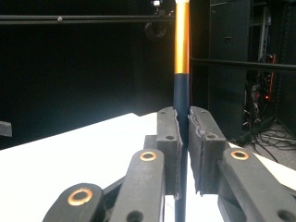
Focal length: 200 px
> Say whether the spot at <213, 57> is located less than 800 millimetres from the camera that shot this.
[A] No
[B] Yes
A
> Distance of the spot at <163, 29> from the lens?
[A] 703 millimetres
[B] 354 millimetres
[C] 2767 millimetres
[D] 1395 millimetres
D
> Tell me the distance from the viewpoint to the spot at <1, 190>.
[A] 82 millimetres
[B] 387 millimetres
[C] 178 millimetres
B
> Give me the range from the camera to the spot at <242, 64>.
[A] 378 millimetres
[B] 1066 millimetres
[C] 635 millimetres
B
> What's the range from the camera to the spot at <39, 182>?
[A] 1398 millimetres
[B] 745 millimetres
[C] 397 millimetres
C
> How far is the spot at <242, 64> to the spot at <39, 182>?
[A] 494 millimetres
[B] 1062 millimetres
B
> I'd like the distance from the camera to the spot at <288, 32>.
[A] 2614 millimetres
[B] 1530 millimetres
B
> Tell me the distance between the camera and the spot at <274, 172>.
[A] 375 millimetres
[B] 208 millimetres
A
